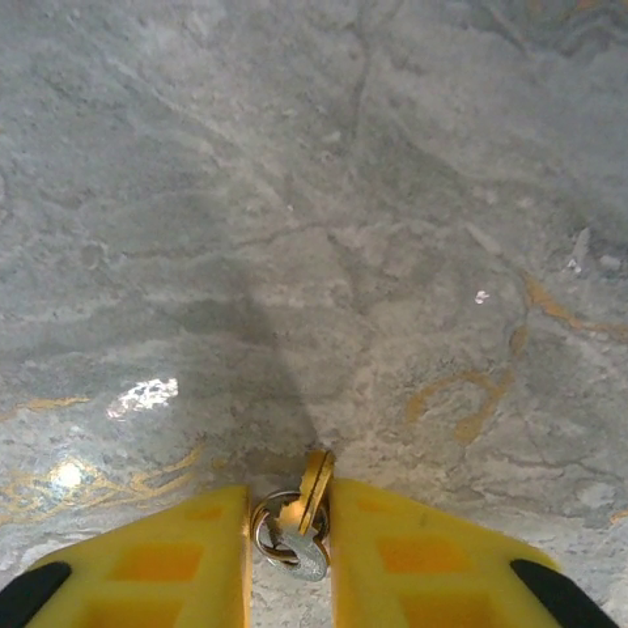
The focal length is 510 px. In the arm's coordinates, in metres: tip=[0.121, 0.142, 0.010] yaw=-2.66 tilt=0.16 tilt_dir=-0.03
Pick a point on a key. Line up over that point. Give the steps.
Key: pixel (298, 526)
Spot straight below the gripper: (291, 508)
Offset right in the image ≈ 0.001 m
Offset up in the image ≈ -0.002 m
Image right, in the arm's axes = (cos(yaw), sin(yaw)) = (cos(-2.66), sin(-2.66)) = (-0.886, -0.463)
Image up, in the arm's axes = (-sin(yaw), cos(yaw)) = (0.463, -0.886)
Move = offset right · image right + offset up · image up = 0.001 · (-0.886, -0.463) + (-0.002) · (0.463, -0.886) = (-0.002, 0.001) m
Target = tip + move = (0.121, 0.142) + (-0.002, 0.001) = (0.119, 0.143) m
Length of the move = √((-0.002)² + 0.001²) = 0.002 m
Already lined up (within 0.02 m)? 0.002 < 0.02, so yes
